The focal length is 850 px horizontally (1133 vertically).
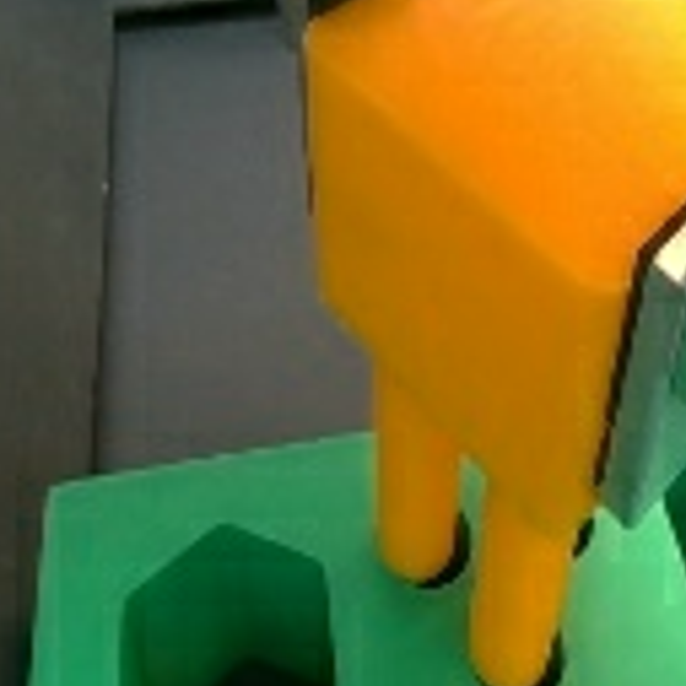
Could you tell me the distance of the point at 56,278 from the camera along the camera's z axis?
1.018ft

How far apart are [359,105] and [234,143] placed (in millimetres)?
265

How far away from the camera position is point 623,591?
195mm

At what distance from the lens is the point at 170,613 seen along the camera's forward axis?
0.215 m

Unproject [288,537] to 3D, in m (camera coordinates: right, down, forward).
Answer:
(-0.013, 0.036, 0.209)

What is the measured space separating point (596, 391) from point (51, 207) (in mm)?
258

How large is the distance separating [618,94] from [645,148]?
0.036 feet

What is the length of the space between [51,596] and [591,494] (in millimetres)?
135

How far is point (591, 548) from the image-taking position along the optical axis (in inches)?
7.99

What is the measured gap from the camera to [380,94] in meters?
0.128

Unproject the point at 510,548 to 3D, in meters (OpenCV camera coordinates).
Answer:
(0.032, 0.029, 0.156)

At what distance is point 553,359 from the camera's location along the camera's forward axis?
0.377 ft

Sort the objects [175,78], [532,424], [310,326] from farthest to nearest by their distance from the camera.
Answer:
[175,78] > [310,326] > [532,424]

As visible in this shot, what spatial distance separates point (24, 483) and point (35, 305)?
5.6cm

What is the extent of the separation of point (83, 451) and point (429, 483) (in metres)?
0.144

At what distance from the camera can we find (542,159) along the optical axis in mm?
117

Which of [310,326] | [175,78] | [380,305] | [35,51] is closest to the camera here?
[380,305]

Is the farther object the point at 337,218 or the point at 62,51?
the point at 62,51

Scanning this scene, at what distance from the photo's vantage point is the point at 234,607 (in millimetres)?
227

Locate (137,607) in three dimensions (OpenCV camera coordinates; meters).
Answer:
(-0.049, 0.048, 0.205)

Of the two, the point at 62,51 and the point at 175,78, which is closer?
the point at 62,51

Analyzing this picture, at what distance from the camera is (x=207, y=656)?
231 mm

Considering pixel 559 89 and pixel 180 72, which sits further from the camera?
pixel 180 72
